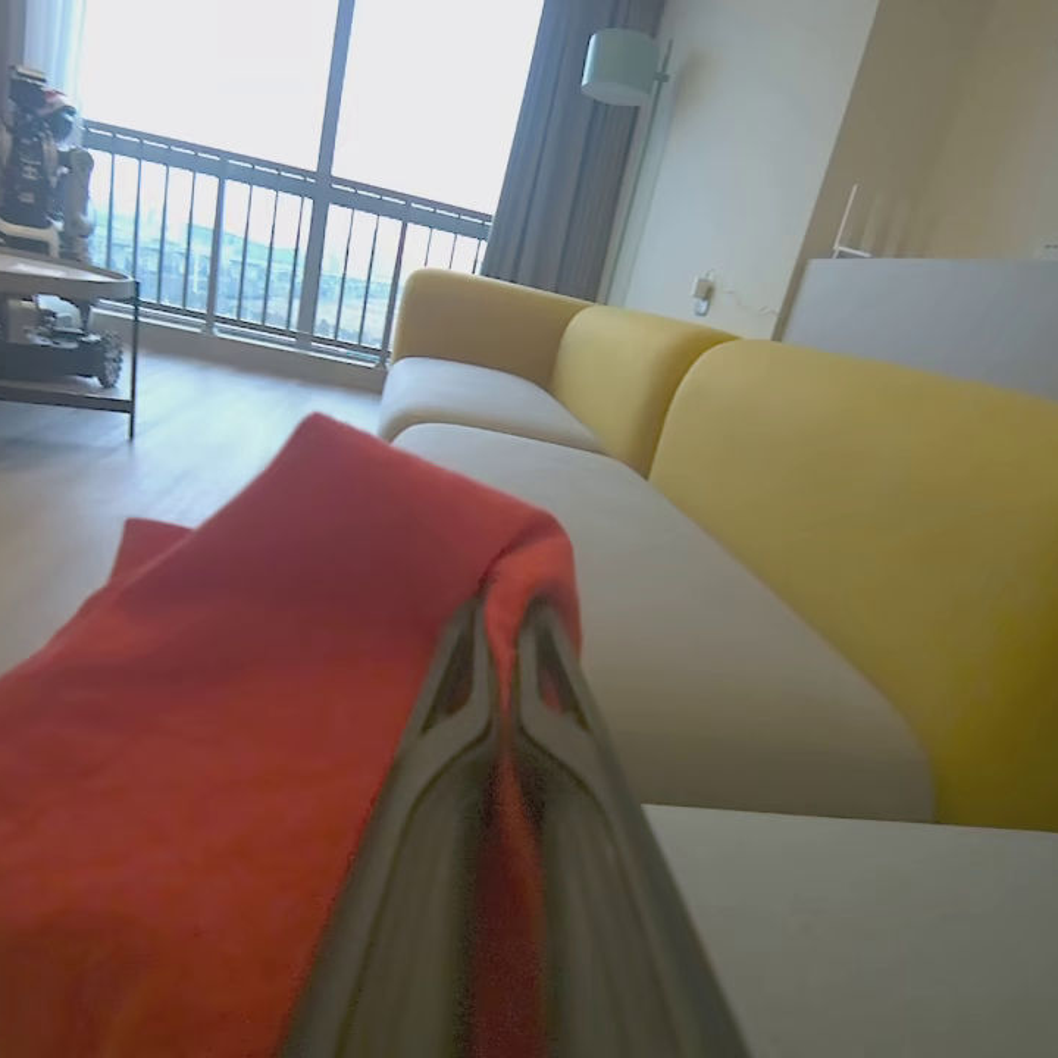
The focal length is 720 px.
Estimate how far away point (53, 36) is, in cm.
308.0
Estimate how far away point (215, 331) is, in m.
3.729
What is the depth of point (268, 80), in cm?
339.2
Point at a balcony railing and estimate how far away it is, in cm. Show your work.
Pixel: (209, 229)
Edges: (252, 336), (291, 167)
Size in the image = sqrt((291 - 252)**2 + (336 - 167)**2) = 173 px
Actual size ~ 84.8 cm
Depth = focal length * actual size / size in the image = 720 * 84.8 / 173 = 352.9 cm
